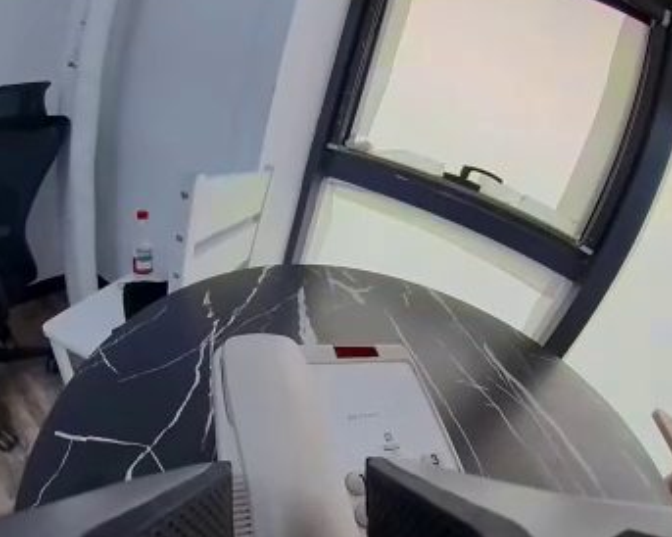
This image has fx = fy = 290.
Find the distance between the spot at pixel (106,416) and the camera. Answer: 170 mm
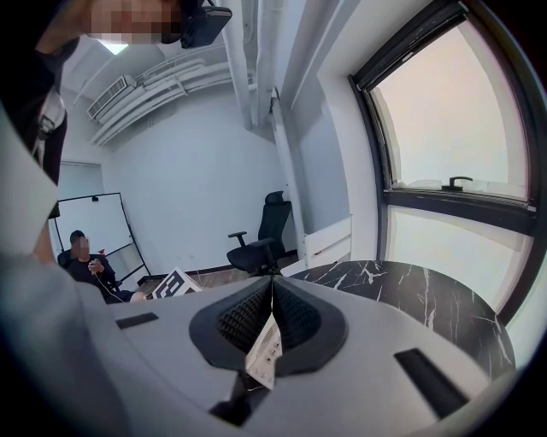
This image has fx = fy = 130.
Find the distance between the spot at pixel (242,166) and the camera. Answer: 1729 mm
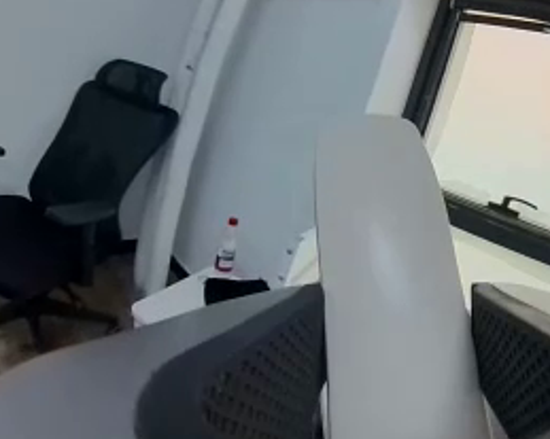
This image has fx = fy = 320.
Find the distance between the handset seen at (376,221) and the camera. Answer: 104 mm
